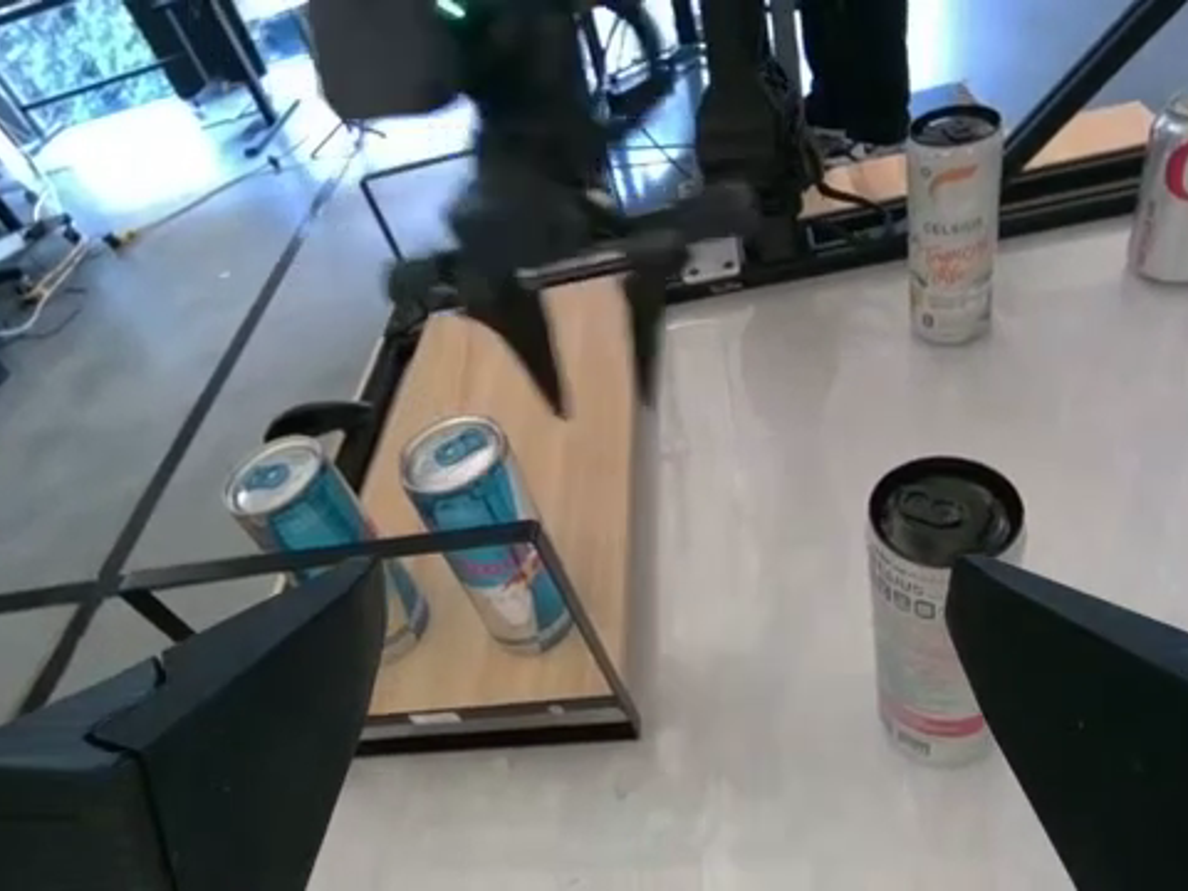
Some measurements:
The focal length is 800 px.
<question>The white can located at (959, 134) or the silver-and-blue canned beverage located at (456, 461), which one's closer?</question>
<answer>I'd say the silver-and-blue canned beverage.</answer>
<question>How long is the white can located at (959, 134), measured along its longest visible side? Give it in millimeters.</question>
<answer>Somewhere around 161 millimeters.</answer>
